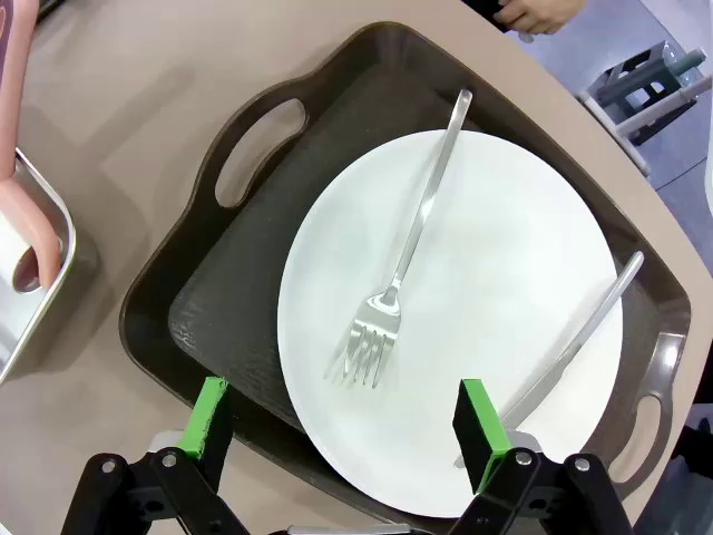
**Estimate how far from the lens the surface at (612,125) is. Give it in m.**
It's roughly 1.43 meters from the lens.

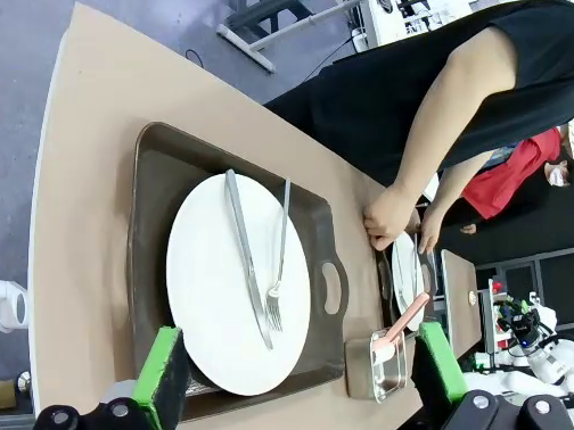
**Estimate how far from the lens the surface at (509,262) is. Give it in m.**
It's roughly 4.26 meters from the lens.

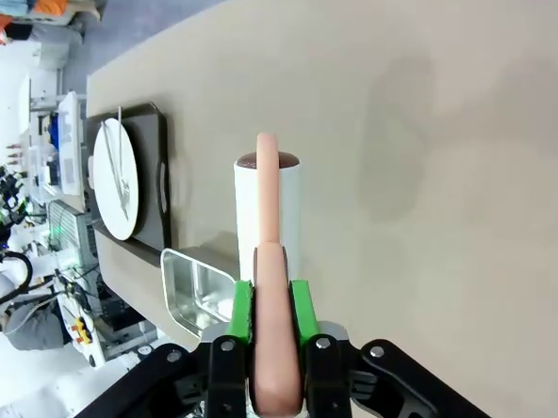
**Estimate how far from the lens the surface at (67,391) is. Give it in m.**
It's roughly 0.64 meters from the lens.

